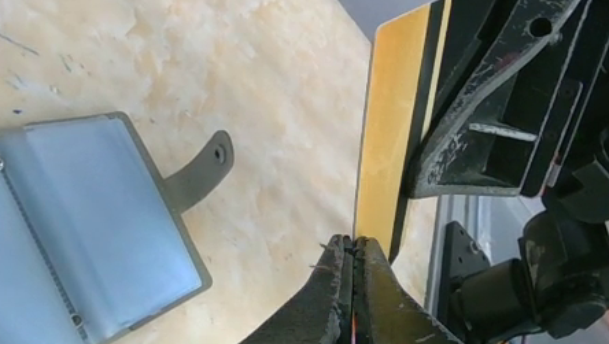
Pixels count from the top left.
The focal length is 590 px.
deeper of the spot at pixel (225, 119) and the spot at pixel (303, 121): The spot at pixel (303, 121).
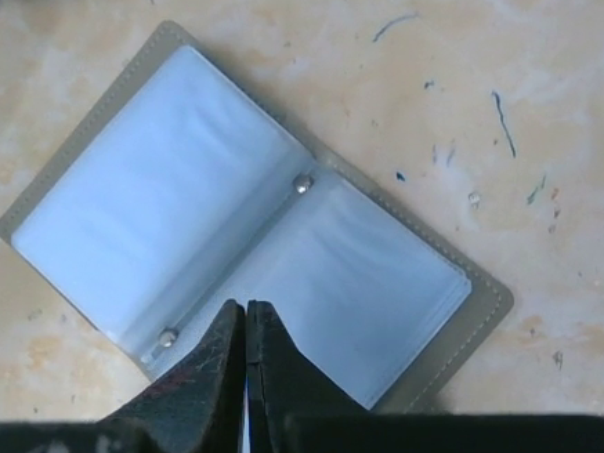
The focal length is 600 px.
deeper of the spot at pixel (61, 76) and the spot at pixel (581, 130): The spot at pixel (61, 76).
